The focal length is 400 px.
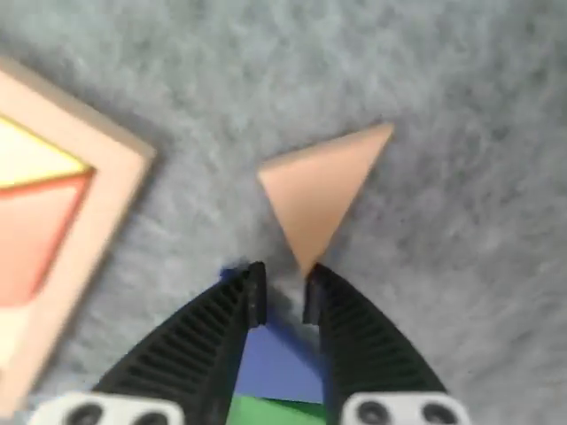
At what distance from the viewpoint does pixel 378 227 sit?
0.12 meters

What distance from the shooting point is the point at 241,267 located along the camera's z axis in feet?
0.40

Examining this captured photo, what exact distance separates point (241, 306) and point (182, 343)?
1.9 cm

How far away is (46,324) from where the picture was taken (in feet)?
0.42

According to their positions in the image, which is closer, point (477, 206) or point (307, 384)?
point (477, 206)

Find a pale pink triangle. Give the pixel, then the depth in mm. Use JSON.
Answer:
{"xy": [324, 181], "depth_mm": 101}

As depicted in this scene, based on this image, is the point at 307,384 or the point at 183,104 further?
the point at 307,384

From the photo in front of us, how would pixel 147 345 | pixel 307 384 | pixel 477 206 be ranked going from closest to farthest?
1. pixel 147 345
2. pixel 477 206
3. pixel 307 384

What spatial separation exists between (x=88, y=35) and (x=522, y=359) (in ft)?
0.53

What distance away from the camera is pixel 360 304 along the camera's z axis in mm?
102

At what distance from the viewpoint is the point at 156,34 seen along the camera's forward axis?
94 mm

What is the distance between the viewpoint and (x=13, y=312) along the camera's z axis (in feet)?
0.45

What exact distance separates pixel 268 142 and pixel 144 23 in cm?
4.0

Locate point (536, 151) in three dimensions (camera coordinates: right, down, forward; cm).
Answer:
(6.3, -1.6, 10.3)

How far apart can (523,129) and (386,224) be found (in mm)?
42

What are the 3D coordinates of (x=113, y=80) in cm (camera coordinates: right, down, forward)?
(-4.4, -3.3, 9.9)

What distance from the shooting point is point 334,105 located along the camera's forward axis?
0.10 m

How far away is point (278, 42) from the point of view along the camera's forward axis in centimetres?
9.4
